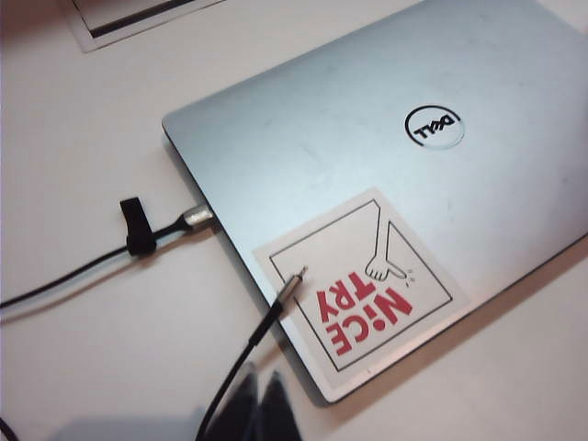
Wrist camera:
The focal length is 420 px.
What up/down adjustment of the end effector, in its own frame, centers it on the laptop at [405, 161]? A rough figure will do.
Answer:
The gripper's vertical error to the laptop at [405, 161], expressed in its own frame, is 0.02 m down.
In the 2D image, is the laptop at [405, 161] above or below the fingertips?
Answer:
In the 2D image, the laptop at [405, 161] is above the fingertips.
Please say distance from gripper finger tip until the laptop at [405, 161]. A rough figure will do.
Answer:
The distance separating the laptop at [405, 161] from the fingertips is 0.21 m.
